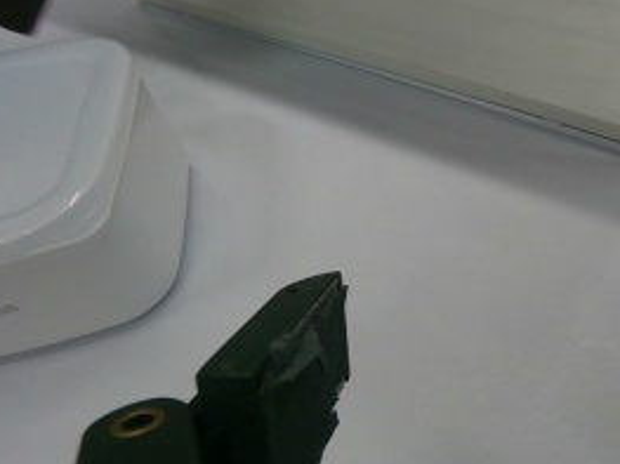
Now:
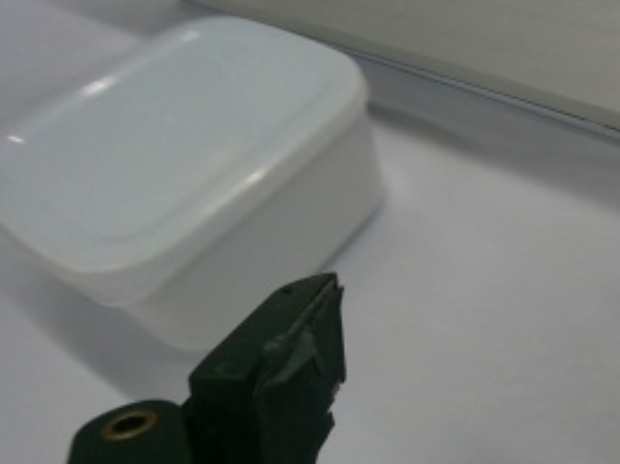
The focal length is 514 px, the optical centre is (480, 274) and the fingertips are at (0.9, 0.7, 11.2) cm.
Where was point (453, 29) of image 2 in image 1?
[414, 29]
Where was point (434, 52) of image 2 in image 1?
[394, 53]
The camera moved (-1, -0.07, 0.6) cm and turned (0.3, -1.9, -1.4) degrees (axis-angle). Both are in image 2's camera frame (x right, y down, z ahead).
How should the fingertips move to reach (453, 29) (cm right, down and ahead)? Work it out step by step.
In image 1: (414, 29)
Lens distortion: small
Without the rotation = (414, 29) rotated by (-0.3, 1.9, 1.4) degrees = (437, 32)
Shift in x = 437 - 453 = -16 px
Pixels from centre = 437 - 480 = -43 px
Depth = (focal length × move right - pixels from centre × move ahead) / shift = (514 × (-1) - (-43) × 0.6) / (-16) = (-514 - (-25.8)) / (-16) = -488.2 / (-16) = 30.5 cm
Right of the camera ≈ -1.6 cm
Down from the camera ≈ -14.7 cm
From the fingertips = (right, down, depth) - fingertips = (-1.6, -14.7, 30.5) - (0.9, 0.7, 11.2) = (-2.5, -15.4, 19.3) cm
Would closing now pinch that exact spot? no
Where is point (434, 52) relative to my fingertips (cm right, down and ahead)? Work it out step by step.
In image 1: (394, 53)
Lens distortion: small
Without the rotation = (394, 53) rotated by (-0.3, 1.9, 1.4) degrees = (417, 55)
Shift in x = 417 - 434 = -17 px
Pixels from centre = 417 - 480 = -63 px
Depth = (focal length × move right - pixels from centre × move ahead) / shift = (514 × (-1) - (-63) × 0.6) / (-17) = (-514 - (-37.8)) / (-17) = -476.2 / (-17) = 28.0 cm
Right of the camera = (x - centre x) × depth / focal length = (434 - 480) × 28.0 / 514 = -2.5 cm
Down from the camera = (y - centre y) × depth / focal length = (52 - 274) × 28.0 / 514 = -12.1 cm
From the fingertips = (right, down, depth) - fingertips = (-2.5, -12.1, 28.0) - (0.9, 0.7, 11.2) = (-3.4, -12.8, 16.8) cm
Would closing now pinch that exact spot? no
